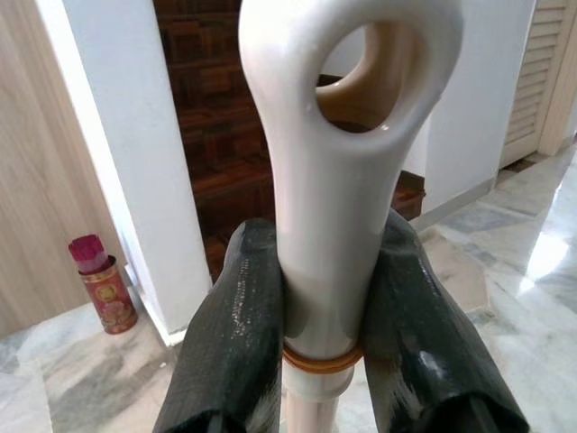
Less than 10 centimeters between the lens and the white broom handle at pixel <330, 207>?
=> yep
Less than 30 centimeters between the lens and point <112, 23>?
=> nope
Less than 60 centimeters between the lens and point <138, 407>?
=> nope
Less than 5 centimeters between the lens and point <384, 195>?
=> nope
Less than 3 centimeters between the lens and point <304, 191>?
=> nope
